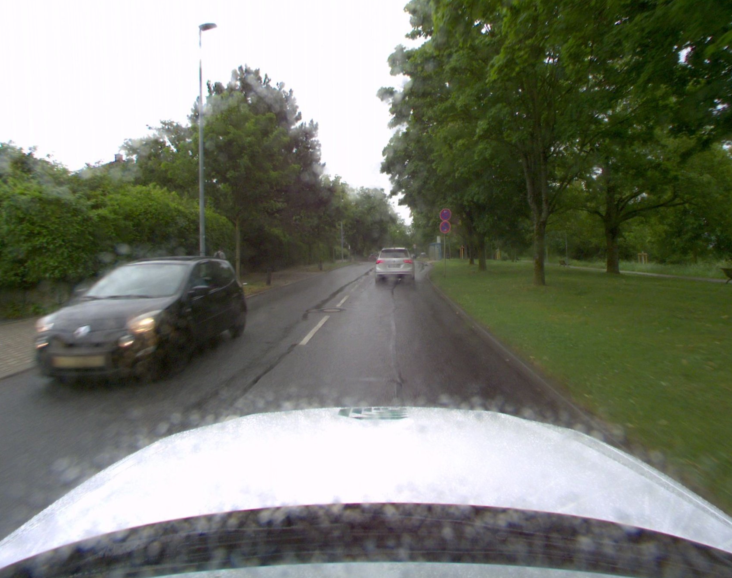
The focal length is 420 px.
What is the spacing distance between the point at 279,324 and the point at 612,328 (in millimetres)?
5944

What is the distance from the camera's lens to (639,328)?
6274mm

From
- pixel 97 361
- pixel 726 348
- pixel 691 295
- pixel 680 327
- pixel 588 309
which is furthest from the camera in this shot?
pixel 691 295

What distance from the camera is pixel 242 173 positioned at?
14962mm

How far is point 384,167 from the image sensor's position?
2372 centimetres

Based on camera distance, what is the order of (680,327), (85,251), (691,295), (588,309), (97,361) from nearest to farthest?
(97,361) < (680,327) < (588,309) < (691,295) < (85,251)

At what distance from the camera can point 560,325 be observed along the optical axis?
695cm

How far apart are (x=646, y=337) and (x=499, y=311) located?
11.1 feet

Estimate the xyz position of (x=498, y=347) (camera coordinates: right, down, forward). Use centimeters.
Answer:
(198, 84, 639)

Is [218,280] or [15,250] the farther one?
[15,250]

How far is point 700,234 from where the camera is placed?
29201 millimetres

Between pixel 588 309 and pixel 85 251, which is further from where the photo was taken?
pixel 85 251

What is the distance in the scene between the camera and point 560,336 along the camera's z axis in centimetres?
612

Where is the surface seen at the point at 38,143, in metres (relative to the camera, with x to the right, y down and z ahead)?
(-9.21, -4.04, 11.45)

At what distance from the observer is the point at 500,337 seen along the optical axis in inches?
265

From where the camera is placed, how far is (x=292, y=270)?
2993 centimetres

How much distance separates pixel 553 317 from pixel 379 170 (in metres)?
18.6

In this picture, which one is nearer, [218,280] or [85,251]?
[218,280]

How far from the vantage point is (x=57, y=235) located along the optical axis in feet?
34.1

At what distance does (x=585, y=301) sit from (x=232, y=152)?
1251 centimetres

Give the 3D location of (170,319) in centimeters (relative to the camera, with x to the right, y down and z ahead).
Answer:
(-268, 39, 580)

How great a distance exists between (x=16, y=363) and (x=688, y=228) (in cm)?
3594

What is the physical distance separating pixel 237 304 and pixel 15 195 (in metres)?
7.51
